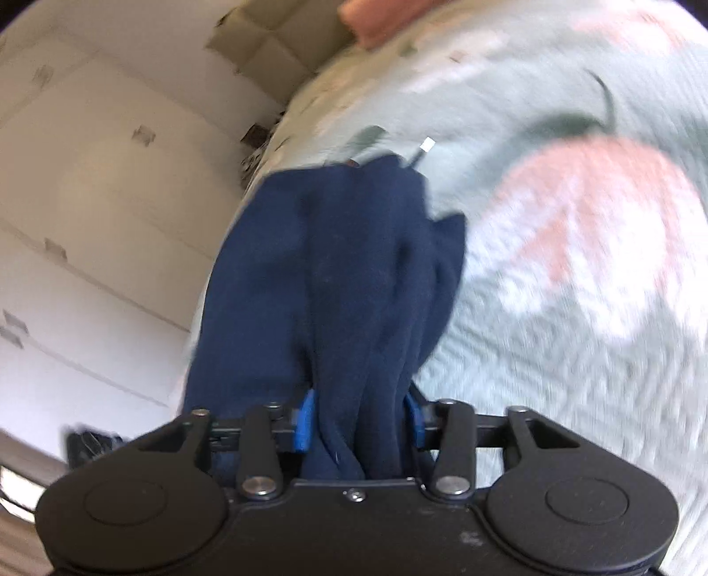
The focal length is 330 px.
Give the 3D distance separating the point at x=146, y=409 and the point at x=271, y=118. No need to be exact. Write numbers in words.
one hundred seventy-seven centimetres
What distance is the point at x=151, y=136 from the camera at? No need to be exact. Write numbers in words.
one hundred forty-two centimetres
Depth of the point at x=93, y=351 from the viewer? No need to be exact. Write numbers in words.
ninety-eight centimetres
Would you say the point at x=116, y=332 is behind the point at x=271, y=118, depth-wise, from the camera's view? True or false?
false
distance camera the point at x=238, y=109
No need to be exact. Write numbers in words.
one hundred seventy centimetres
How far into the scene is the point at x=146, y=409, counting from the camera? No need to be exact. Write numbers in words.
one hundred nine centimetres
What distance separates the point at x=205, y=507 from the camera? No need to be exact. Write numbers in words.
five centimetres
